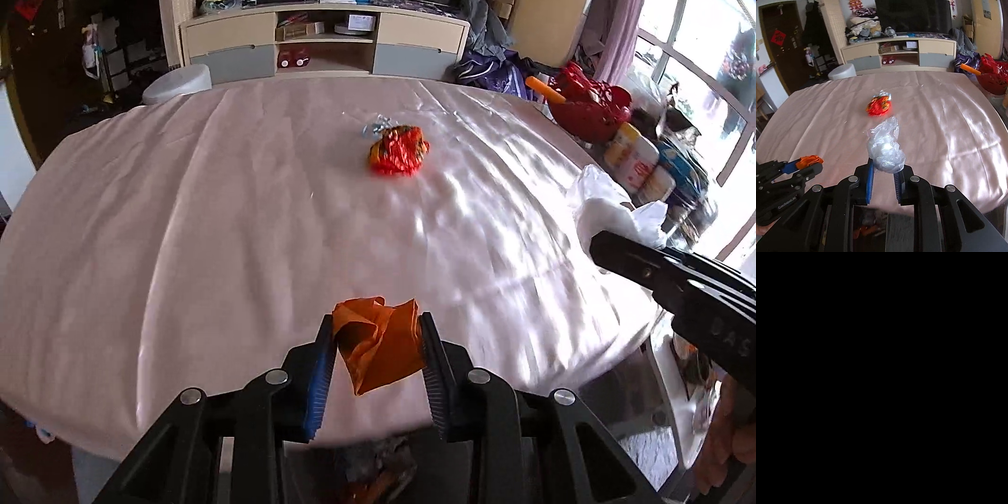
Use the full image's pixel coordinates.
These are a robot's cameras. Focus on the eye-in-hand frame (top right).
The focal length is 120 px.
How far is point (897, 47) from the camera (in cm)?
130.8
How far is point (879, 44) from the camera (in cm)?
126.4
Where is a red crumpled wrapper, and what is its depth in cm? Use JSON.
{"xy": [879, 106], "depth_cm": 30.6}
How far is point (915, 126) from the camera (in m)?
0.270
